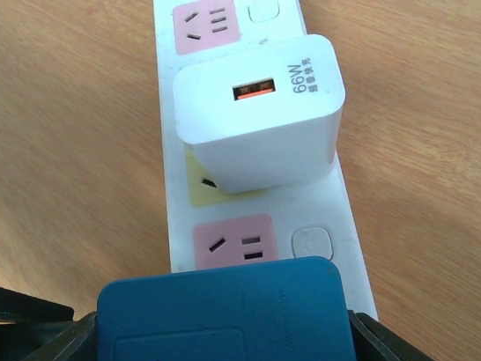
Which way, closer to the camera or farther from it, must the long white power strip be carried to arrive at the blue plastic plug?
closer
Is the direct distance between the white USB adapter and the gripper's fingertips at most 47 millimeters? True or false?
False.
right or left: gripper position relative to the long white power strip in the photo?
left
